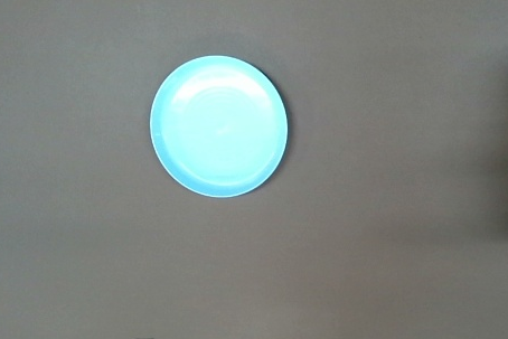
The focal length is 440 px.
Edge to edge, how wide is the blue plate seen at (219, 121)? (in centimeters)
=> 18.4 centimeters
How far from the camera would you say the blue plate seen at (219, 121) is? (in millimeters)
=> 585 millimeters
